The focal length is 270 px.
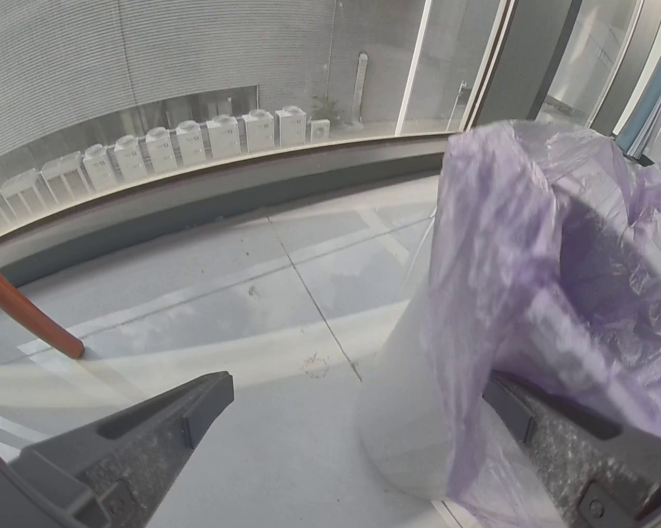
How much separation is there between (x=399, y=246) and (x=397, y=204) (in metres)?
0.116

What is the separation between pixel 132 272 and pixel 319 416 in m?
0.318

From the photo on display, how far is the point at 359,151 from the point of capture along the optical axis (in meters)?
0.527

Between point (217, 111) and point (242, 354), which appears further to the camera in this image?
point (217, 111)

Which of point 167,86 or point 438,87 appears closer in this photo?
point 167,86

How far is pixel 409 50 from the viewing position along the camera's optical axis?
438 millimetres

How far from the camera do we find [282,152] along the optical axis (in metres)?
0.481

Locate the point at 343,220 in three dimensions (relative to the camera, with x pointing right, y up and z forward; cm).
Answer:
(2.2, 7.5, 46.4)

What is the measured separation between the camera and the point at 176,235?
1.293ft

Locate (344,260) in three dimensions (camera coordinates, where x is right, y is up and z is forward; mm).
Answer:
(21, 5, 407)

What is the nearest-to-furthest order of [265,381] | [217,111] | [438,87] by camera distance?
[265,381], [217,111], [438,87]

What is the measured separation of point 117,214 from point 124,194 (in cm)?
5.3

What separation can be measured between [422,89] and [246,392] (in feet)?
2.184

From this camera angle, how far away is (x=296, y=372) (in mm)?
288

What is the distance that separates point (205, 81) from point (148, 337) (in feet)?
1.194

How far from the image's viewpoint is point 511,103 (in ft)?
1.748

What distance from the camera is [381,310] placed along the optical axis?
1.168ft

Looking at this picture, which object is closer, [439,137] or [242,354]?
[242,354]

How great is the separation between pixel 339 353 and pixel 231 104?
1.319ft

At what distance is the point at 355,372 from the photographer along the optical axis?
0.295 meters

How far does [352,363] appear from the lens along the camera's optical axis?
30.5cm

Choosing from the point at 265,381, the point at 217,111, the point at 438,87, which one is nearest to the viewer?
the point at 265,381

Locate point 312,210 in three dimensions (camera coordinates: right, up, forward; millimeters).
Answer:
(-32, 93, 469)
